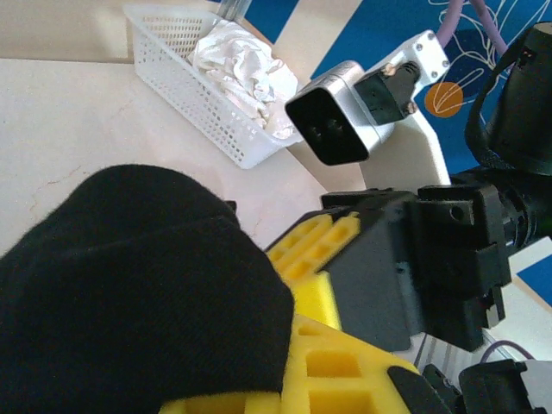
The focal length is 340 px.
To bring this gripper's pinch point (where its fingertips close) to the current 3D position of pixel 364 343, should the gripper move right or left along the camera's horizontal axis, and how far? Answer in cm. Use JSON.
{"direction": "right", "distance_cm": 1.7}

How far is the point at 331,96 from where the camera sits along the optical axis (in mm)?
152

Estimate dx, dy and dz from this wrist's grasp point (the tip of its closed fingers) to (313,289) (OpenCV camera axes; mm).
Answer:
(12, -5, 28)

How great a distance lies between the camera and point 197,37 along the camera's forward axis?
2.298ft

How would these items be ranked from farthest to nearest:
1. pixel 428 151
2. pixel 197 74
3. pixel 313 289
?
pixel 197 74 → pixel 428 151 → pixel 313 289

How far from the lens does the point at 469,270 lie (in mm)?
134

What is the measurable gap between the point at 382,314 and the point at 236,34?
2.242 ft

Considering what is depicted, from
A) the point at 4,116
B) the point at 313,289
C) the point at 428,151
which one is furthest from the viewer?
the point at 4,116

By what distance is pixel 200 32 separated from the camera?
703 millimetres

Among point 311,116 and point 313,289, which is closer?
point 313,289

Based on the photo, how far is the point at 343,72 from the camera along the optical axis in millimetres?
154

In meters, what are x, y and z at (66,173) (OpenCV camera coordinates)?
(-0.252, -0.039, 0.404)

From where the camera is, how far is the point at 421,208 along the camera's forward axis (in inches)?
5.77

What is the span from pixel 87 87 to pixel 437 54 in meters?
0.532

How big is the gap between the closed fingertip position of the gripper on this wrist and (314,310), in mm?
32

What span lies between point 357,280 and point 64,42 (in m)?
0.617

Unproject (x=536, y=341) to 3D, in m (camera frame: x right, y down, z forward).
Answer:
(0.485, 0.253, 0.628)

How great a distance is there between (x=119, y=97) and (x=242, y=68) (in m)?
0.221

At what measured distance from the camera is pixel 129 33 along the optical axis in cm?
60.4

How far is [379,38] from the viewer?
0.611m

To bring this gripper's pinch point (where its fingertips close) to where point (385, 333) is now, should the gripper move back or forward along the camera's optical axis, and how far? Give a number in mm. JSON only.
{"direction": "forward", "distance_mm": 41}

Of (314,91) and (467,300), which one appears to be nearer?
(467,300)

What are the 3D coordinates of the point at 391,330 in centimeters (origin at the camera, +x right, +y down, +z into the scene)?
(4.6, 5.0, 13.6)

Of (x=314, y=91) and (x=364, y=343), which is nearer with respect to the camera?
(x=364, y=343)

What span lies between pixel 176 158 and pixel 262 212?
15.9 cm

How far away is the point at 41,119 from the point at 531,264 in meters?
0.800

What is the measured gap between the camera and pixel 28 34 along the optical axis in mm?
489
